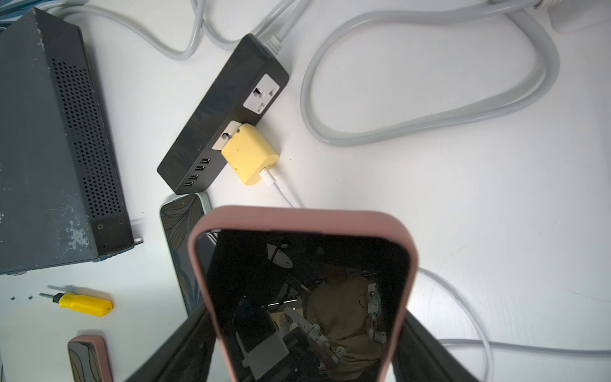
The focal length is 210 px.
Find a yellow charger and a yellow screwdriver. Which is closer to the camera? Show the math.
Yellow charger: pixel (249, 157), depth ≈ 20.9 cm
Yellow screwdriver: pixel (82, 303), depth ≈ 31.9 cm
Compare the depths: 20.9 < 31.9
Closer: yellow charger
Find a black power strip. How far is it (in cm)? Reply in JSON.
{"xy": [217, 115], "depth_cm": 19.3}
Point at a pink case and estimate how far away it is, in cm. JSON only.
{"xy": [87, 357], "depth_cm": 32.9}
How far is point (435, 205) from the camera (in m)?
0.19
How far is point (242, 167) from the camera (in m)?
0.21
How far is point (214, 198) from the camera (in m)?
0.26
